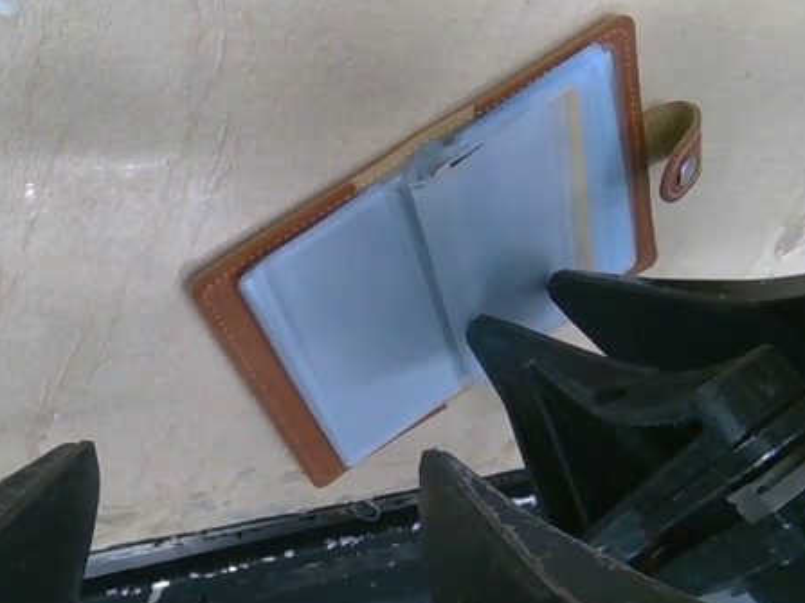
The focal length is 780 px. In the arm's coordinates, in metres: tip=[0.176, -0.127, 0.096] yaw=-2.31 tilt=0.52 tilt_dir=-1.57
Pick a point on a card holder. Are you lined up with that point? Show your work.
Card holder: pixel (505, 200)
Where the gripper would land: (143, 277)
Error right in the picture ≈ 0.114 m
Error up in the picture ≈ 0.013 m
Picture right, in the arm's axes = (cos(yaw), sin(yaw)) = (cos(-2.31), sin(-2.31)) = (-0.674, -0.739)
Picture up, in the arm's axes = (-sin(yaw), cos(yaw)) = (0.739, -0.674)
Move = error right × picture right + error up × picture up = 0.114 × (-0.674, -0.739) + 0.013 × (0.739, -0.674) = (-0.067, -0.093) m
Target = tip + move = (0.176, -0.127) + (-0.067, -0.093) = (0.109, -0.220) m
Distance to move = √((-0.067)² + (-0.093)²) = 0.115 m
Lined up (within 0.02 m)? 0.115 ≥ 0.02, so no
